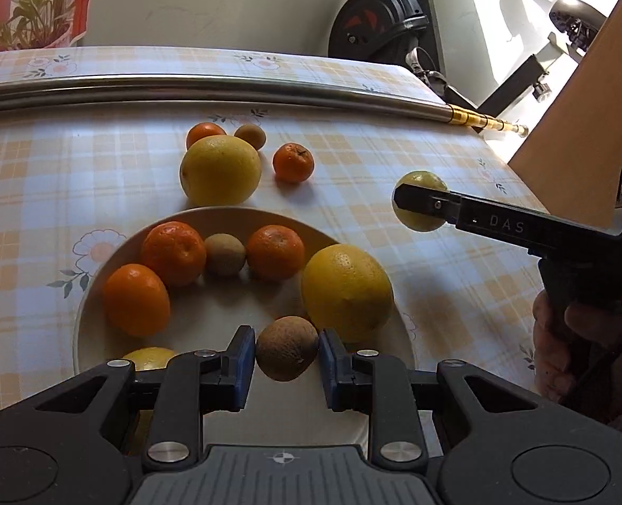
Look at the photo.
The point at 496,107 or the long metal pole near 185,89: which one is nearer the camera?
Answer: the long metal pole near 185,89
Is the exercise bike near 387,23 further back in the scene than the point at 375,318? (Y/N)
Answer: Y
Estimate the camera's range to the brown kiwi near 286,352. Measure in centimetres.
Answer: around 13.4 centimetres
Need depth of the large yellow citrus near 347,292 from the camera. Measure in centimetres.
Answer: around 21.8 centimetres
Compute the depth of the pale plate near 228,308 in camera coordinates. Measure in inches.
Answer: around 9.4 inches
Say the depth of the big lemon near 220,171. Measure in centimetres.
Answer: around 25.9 centimetres
